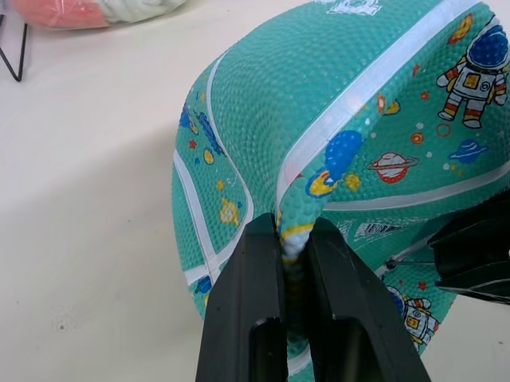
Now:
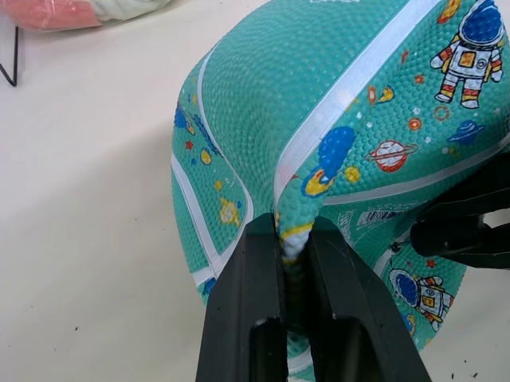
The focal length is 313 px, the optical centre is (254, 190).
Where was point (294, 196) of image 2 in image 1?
moved
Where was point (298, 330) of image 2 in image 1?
on the gripper
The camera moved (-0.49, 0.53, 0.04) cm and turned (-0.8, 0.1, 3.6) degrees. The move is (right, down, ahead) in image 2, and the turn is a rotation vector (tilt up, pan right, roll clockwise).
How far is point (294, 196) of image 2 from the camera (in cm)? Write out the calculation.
Match in image 1: it moved, so can't triangulate
Depth ≈ 7.0 cm
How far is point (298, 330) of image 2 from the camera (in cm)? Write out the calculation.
Match in image 1: it moves with the camera, so can't triangulate
Depth ≈ 7.4 cm
